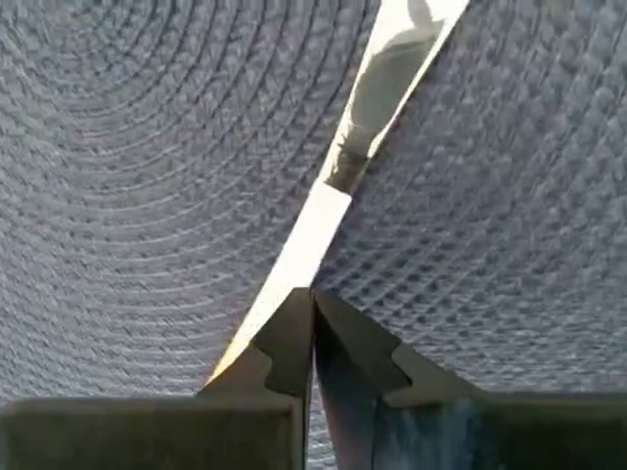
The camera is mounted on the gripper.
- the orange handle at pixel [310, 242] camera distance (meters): 0.111
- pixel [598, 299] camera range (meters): 0.104
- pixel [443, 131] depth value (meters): 0.098
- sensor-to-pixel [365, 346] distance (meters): 0.073
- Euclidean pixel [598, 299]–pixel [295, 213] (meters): 0.074
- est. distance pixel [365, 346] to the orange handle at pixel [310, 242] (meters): 0.043
